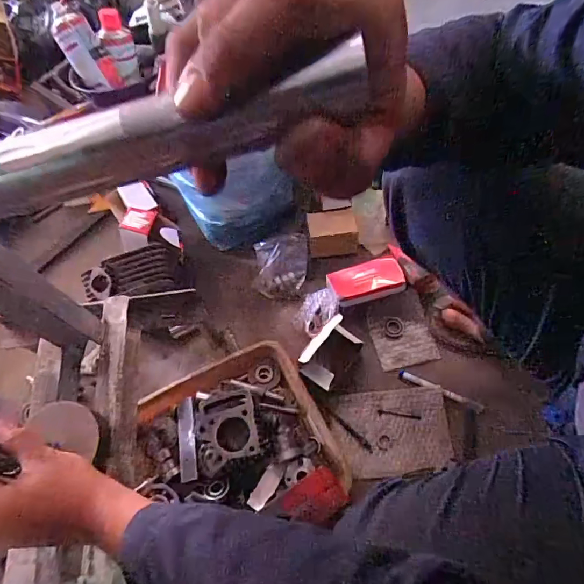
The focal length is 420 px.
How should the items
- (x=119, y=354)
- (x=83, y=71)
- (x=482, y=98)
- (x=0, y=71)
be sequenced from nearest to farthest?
(x=482, y=98) → (x=119, y=354) → (x=83, y=71) → (x=0, y=71)

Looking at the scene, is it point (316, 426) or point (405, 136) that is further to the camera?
point (316, 426)

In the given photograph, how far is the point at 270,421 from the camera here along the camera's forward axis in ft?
2.242

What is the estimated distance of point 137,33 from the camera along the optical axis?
0.861m

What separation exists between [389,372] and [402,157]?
0.449m

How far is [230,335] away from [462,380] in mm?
415

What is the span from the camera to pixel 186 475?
2.106ft

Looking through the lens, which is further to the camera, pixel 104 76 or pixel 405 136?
pixel 104 76

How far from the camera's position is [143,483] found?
0.670 m

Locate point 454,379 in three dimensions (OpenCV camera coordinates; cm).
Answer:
(27.5, 14.8, 71.6)

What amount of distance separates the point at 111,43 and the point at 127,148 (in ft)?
2.771

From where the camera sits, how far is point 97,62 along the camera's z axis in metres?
0.795

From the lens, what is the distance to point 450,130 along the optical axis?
35.6 centimetres

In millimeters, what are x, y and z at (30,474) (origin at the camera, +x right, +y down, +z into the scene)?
(-218, 152, 353)

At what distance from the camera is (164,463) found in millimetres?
671

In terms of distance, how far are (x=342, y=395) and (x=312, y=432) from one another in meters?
0.087

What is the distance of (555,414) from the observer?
1.594 ft

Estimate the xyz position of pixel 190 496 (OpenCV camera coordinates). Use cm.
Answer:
(-15.3, 30.8, 63.8)

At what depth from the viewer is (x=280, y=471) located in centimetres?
64.9

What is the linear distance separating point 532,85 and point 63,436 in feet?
1.974

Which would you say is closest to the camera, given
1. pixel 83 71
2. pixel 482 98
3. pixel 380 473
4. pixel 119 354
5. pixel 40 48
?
pixel 482 98

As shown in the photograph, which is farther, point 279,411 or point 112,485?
point 279,411

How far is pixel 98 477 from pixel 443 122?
1.402 feet
